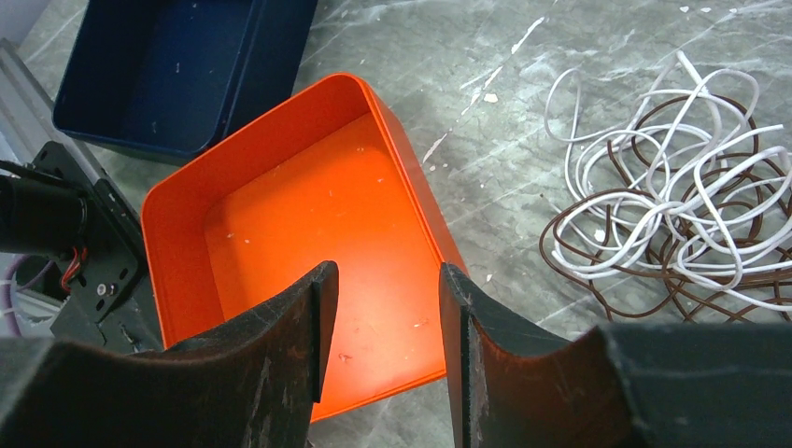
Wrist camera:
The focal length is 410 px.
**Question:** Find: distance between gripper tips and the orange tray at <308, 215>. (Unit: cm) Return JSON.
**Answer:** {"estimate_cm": 16.4}

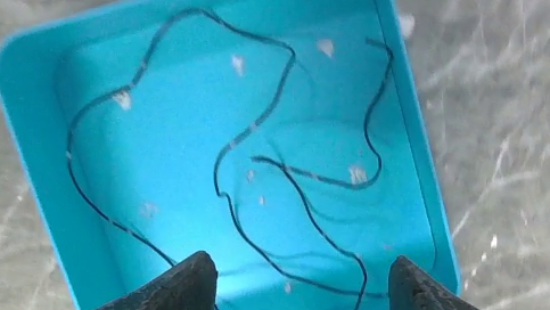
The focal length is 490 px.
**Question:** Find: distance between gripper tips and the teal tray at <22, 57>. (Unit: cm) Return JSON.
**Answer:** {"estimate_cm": 18.0}

